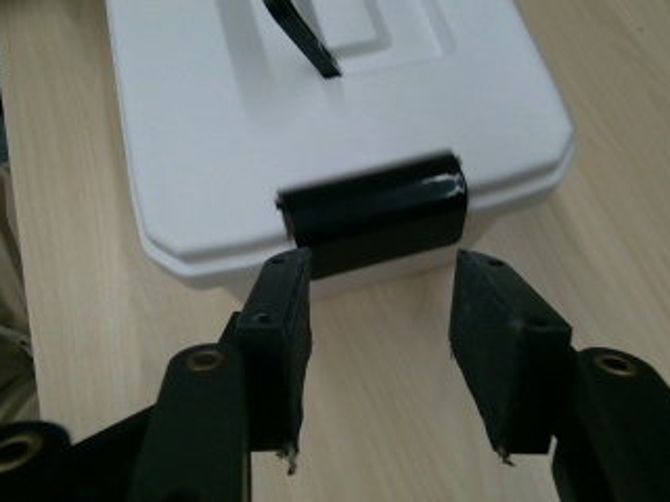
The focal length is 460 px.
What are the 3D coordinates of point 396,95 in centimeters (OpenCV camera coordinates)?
(2.5, -6.3, 18.4)

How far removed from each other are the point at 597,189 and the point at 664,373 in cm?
13.2

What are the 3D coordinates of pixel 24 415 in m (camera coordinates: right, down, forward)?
(-0.264, 0.140, 0.384)

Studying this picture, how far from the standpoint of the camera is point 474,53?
0.19 metres

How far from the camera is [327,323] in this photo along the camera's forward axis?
11.79 inches

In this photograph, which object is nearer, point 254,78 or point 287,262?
point 287,262

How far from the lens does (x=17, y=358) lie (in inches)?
16.03

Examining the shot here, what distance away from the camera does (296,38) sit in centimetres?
16.9

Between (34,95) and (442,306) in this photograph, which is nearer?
(442,306)

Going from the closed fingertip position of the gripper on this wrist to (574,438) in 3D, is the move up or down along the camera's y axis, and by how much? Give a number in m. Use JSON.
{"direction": "down", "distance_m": 0.022}

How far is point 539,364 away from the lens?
71mm

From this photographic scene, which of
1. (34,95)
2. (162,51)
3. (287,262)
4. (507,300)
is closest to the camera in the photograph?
(507,300)

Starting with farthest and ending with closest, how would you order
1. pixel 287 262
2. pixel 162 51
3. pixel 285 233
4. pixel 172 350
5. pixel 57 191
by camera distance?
pixel 57 191, pixel 172 350, pixel 162 51, pixel 285 233, pixel 287 262

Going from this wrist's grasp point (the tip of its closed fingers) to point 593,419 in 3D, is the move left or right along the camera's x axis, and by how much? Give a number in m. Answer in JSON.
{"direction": "right", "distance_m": 0.025}

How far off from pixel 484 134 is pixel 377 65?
54 mm

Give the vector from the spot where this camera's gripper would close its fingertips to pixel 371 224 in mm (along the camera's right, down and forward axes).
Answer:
(4, -16, 56)

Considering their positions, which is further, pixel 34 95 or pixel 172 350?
pixel 34 95

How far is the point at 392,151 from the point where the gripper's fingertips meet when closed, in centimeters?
7.8

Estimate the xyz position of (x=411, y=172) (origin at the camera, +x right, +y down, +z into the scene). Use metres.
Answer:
(0.029, -0.030, 0.171)

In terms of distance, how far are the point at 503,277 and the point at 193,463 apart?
6.3 cm

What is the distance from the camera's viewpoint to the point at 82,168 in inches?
13.29

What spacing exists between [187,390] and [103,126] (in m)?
0.35

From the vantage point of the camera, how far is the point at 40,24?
38.3cm

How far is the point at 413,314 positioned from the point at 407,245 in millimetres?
128

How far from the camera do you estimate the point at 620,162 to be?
1.113 ft

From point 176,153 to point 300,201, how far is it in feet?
0.17

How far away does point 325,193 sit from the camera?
0.17m
